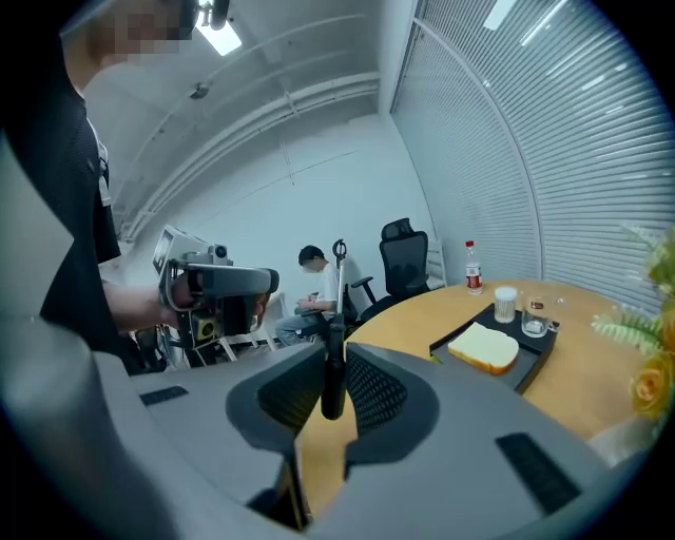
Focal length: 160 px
- What's the camera depth reading for the screwdriver near column 332, row 374 in cm? Round it. Say it as you would aloud.
- Ten centimetres.
- Along the viewing direction, how far away is point column 368, row 139 in cm? Round it. Say it as you would aloud.
- One hundred sixty-two centimetres.
- Distance between the screwdriver near column 332, row 374 and point column 368, row 139 please
Report lengths in cm. Round it. Say it as you would aloud.
- Two hundred twenty-four centimetres.
